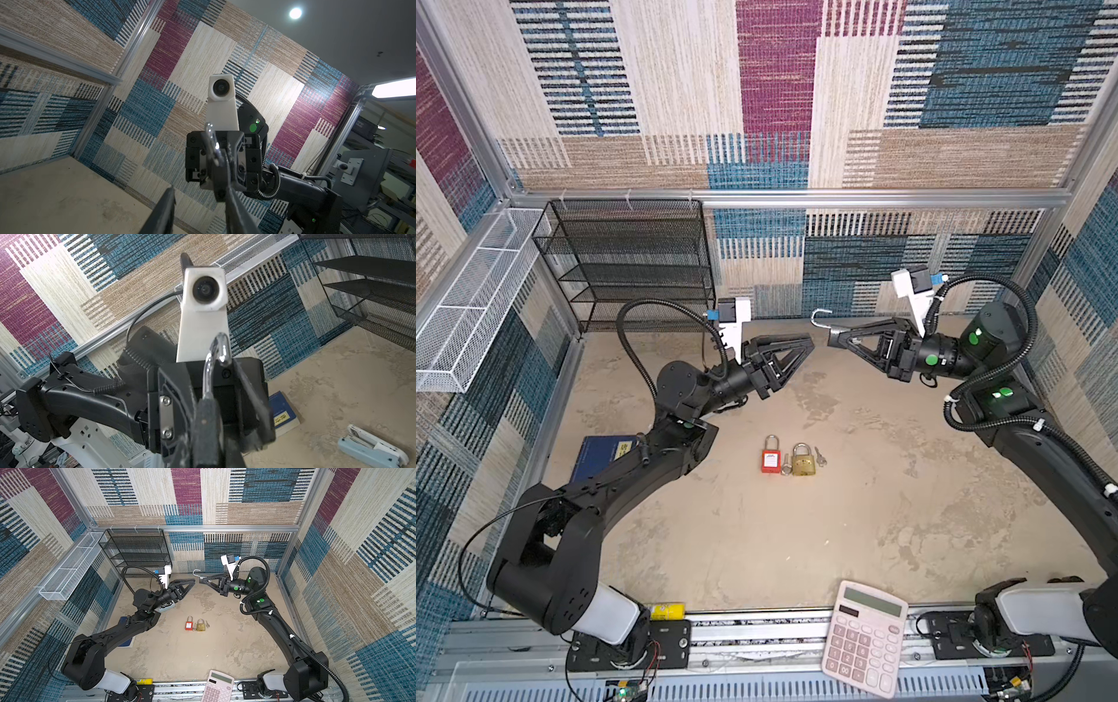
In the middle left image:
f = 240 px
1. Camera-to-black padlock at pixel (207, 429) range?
The depth of the black padlock at pixel (207, 429) is 9 cm.
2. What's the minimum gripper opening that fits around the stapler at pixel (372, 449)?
The real-world width of the stapler at pixel (372, 449) is close to 5 cm.
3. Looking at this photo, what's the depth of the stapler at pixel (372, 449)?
Seen from the camera, the stapler at pixel (372, 449) lies at a depth of 43 cm.
